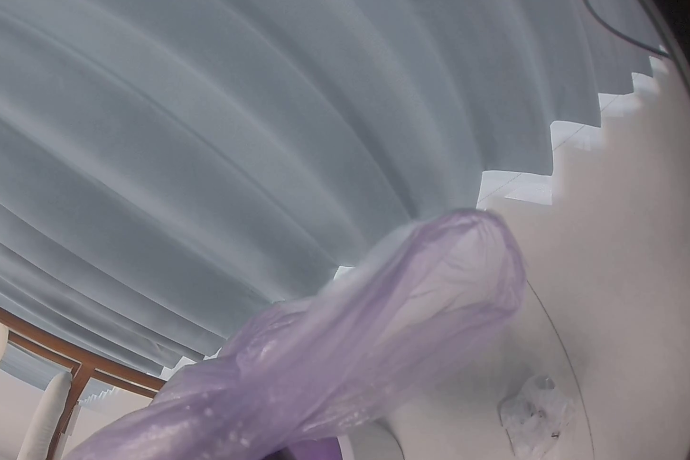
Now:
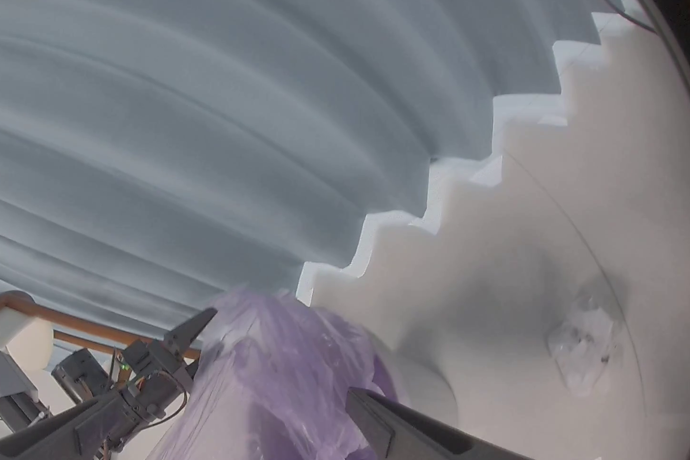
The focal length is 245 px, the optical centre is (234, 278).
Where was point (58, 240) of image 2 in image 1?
[28, 241]
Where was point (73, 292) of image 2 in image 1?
[36, 294]
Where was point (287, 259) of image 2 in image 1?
[256, 299]
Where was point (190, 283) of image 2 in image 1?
[155, 307]
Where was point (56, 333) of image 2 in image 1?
[11, 335]
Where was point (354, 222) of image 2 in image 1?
[326, 272]
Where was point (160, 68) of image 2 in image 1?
[161, 91]
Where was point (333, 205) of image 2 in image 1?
[308, 253]
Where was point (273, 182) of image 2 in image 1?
[252, 223]
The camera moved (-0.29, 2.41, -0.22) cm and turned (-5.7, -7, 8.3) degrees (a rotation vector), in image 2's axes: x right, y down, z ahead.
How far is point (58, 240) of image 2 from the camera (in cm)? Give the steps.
Same point in image 1: (28, 241)
Lens distortion: too large to triangulate
Estimated depth ≈ 53.9 cm
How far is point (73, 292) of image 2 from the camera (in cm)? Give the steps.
Same point in image 1: (36, 294)
Lens distortion: too large to triangulate
Estimated depth ≈ 73.4 cm
